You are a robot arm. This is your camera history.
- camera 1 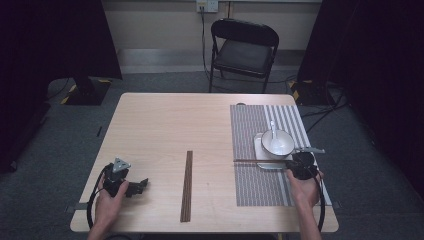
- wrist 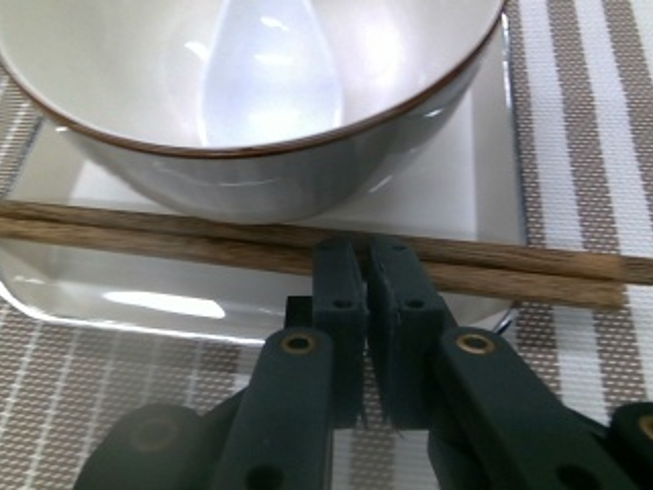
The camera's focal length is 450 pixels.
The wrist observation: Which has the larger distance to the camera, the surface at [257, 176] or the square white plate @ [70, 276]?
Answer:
square white plate @ [70, 276]
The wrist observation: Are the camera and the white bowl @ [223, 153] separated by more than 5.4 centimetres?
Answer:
yes
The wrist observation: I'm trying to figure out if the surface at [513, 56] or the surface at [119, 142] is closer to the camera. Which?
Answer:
surface at [119, 142]
